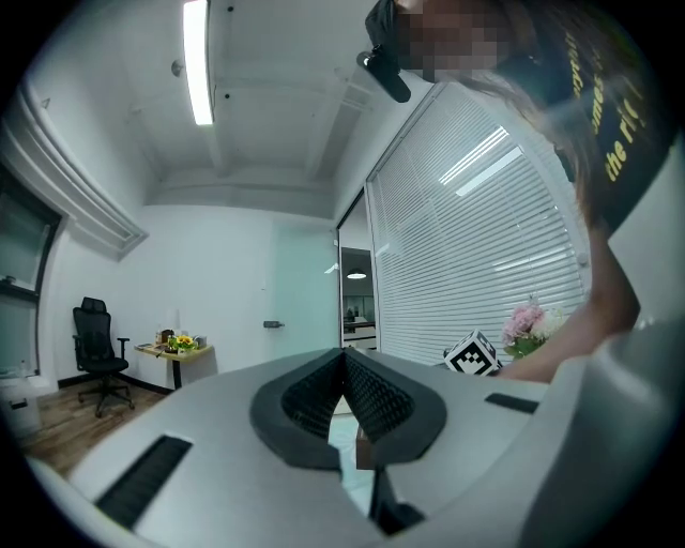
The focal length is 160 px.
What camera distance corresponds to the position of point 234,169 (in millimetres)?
2161

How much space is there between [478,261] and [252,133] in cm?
293.3

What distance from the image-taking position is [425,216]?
32.46 inches

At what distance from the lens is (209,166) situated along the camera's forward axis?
198.0cm

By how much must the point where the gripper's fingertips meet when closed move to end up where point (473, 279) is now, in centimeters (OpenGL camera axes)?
(52.0, 1.4, -43.9)

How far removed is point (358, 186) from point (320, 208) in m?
0.97

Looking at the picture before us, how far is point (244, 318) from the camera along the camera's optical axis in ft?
5.43

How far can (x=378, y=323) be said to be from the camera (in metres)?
1.12

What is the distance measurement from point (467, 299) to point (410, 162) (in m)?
0.94

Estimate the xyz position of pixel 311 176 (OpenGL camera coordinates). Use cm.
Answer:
(-54.6, 166.6, -259.0)

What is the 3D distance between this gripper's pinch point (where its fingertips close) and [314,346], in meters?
1.92

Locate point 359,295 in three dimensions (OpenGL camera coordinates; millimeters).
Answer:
(238, -381, -2350)

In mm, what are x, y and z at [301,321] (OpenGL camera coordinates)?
(-494, -612, -1833)

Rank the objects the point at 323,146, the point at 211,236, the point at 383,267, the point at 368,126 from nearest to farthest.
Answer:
the point at 383,267, the point at 368,126, the point at 211,236, the point at 323,146

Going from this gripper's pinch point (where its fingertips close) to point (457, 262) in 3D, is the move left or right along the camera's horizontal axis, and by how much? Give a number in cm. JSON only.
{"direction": "right", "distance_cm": 50.1}

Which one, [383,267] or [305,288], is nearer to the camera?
[383,267]

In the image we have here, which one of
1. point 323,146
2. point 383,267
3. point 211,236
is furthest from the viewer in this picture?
point 323,146

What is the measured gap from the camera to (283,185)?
2375 mm

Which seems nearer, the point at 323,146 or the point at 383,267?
the point at 383,267

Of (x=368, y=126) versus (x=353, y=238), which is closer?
(x=368, y=126)

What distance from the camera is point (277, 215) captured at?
83.91 inches

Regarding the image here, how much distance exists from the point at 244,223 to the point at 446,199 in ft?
7.44

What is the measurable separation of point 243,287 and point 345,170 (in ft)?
6.82

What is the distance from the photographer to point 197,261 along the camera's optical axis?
1627 mm

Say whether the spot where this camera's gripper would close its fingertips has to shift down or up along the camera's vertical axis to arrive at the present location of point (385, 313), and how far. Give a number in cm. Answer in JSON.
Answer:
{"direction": "down", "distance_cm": 24.5}

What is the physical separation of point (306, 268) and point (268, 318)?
776 millimetres

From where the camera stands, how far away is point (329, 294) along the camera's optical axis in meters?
2.02
